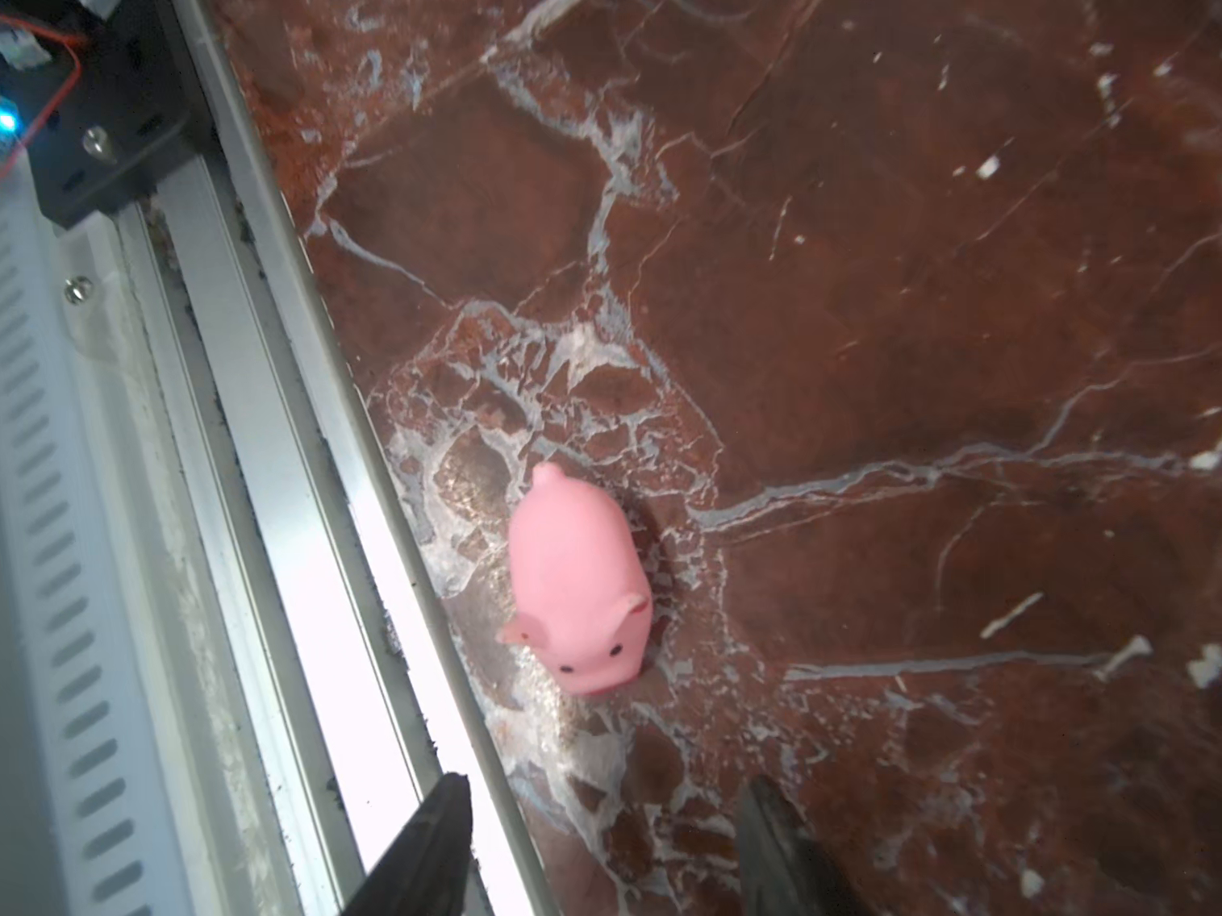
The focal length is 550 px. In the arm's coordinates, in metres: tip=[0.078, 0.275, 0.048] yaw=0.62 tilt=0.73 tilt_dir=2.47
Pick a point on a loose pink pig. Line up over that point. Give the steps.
Loose pink pig: at (579, 577)
Spot straight below the gripper: (631, 748)
Offset right in the picture ≈ -0.005 m
Offset up in the picture ≈ 0.037 m
Picture right, in the arm's axes = (cos(yaw), sin(yaw)) = (cos(0.62), sin(0.62)) = (0.814, 0.581)
Picture up, in the arm's axes = (-sin(yaw), cos(yaw)) = (-0.581, 0.814)
Move = offset right × picture right + offset up × picture up = -0.005 × (0.814, 0.581) + 0.037 × (-0.581, 0.814) = (-0.026, 0.027) m
New position = tip + move = (0.078, 0.275) + (-0.026, 0.027) = (0.052, 0.302) m
Length of the move = √((-0.026)² + 0.027²) = 0.037 m
Already lined up (within 0.02 m)? 0.037 ≥ 0.02, so no
